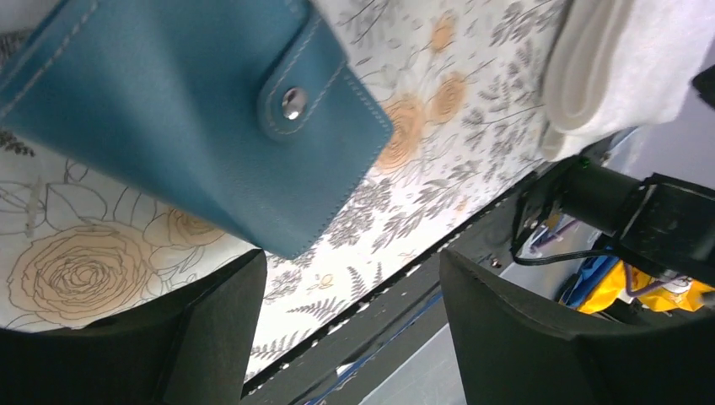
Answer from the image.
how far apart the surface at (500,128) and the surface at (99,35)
247mm

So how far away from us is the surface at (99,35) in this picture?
77mm

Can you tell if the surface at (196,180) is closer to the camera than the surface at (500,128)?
Yes

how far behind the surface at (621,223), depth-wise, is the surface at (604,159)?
106mm

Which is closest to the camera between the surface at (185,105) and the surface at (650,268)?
The surface at (185,105)

